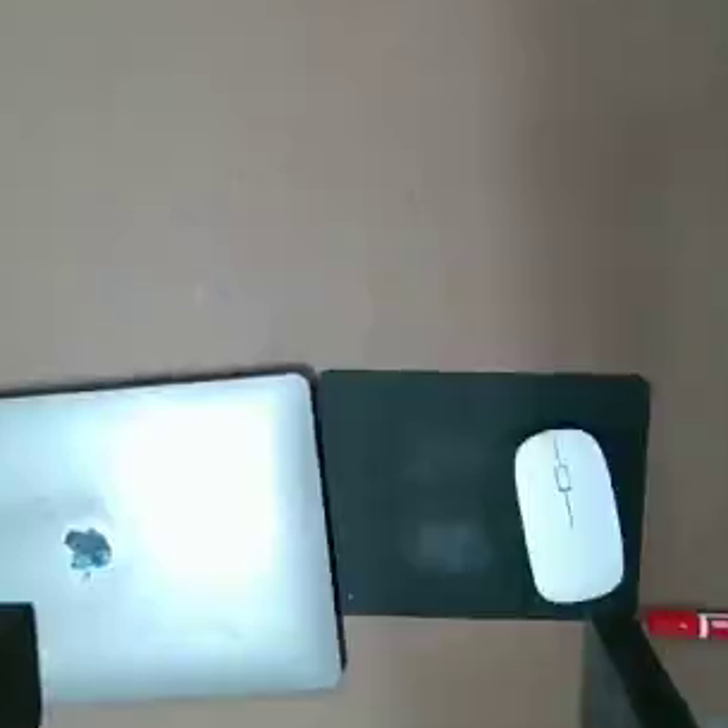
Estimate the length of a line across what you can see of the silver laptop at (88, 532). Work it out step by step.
Real span ≈ 20.8 cm
Edge pixels: (77, 394), (103, 698)
Span in the image = √((103 − 77)² + (698 − 394)²) = 305 px
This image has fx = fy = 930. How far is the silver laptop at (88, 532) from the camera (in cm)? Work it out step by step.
Distance = focal length × real span / span in the image = 930 × 20.8 / 305 = 63.4 cm
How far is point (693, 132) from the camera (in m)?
0.551
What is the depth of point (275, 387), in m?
0.578
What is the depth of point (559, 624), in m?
0.602
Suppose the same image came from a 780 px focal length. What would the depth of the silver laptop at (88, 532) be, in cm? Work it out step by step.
Distance = focal length × real span / span in the image = 780 × 20.8 / 305 = 53.2 cm
